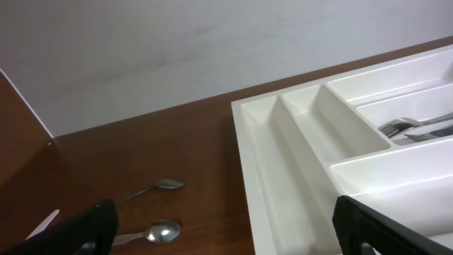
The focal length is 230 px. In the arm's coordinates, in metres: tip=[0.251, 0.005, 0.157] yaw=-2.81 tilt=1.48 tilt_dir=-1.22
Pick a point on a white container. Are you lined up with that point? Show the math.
White container: at (318, 154)
Spot straight below the gripper: below the image
Gap right in the image ≈ 0.085 m
Gap up in the image ≈ 0.158 m
Image right, in the arm's axes = (cos(yaw), sin(yaw)) = (cos(-2.81), sin(-2.81)) = (-0.946, -0.326)
Image up, in the arm's axes = (-sin(yaw), cos(yaw)) = (0.326, -0.946)
Move = gap right * image right + gap up * image up = 0.085 * (-0.946, -0.326) + 0.158 * (0.326, -0.946) = (-0.029, -0.177) m
Target = tip + move = (0.251, 0.005) + (-0.029, -0.177) = (0.222, -0.172) m
Length of the move = sqrt((-0.029)^2 + (-0.177)^2) = 0.179 m
Lined up (within 0.02 m)? 0.179 >= 0.02, so no
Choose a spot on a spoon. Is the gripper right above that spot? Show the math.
Spoon: at (164, 230)
Spot straight below the gripper: below the image
Gap right in the image ≈ -0.118 m
Gap up in the image ≈ 0.112 m
Image right, in the arm's axes = (cos(yaw), sin(yaw)) = (cos(-2.81), sin(-2.81)) = (-0.946, -0.326)
Image up, in the arm's axes = (-sin(yaw), cos(yaw)) = (0.326, -0.946)
Move = gap right * image right + gap up * image up = -0.118 * (-0.946, -0.326) + 0.112 * (0.326, -0.946) = (0.148, -0.067) m
Target = tip + move = (0.251, 0.005) + (0.148, -0.067) = (0.399, -0.062) m
Length of the move = sqrt(0.148^2 + (-0.067)^2) = 0.162 m
Lined up (within 0.02 m)? 0.162 >= 0.02, so no
